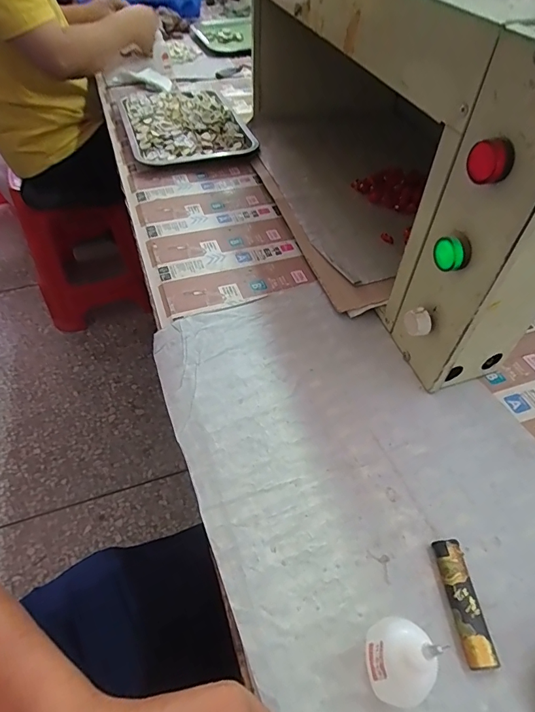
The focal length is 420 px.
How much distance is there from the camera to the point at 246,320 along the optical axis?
48.1cm

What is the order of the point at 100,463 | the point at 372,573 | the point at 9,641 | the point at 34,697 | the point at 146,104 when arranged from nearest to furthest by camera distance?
the point at 34,697, the point at 9,641, the point at 372,573, the point at 146,104, the point at 100,463

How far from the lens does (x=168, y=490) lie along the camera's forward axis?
3.549ft

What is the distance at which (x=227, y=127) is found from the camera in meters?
0.733

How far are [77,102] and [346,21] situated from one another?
961mm

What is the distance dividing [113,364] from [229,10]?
1.115 metres

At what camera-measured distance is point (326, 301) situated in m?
0.498

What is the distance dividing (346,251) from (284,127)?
0.322 metres

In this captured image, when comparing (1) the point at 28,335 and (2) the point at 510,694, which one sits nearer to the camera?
(2) the point at 510,694

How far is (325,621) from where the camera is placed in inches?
11.76

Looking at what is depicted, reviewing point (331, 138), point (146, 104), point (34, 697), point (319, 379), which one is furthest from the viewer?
point (146, 104)

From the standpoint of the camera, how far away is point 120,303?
149.4cm

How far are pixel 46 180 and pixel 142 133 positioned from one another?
673mm

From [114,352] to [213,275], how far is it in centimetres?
93.4

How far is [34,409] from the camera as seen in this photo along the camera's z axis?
1249 millimetres

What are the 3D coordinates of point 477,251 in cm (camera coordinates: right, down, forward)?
(16.1, -8.1, 32.4)

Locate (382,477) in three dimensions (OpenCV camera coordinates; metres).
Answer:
(0.101, 0.106, 0.367)

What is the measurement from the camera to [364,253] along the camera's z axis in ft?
1.750

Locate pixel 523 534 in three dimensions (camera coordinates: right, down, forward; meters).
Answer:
(0.204, 0.143, 0.336)

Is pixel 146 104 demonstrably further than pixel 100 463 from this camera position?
No

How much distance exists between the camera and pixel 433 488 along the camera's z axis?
0.361 m

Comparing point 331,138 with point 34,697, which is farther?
point 331,138

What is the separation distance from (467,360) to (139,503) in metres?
0.904
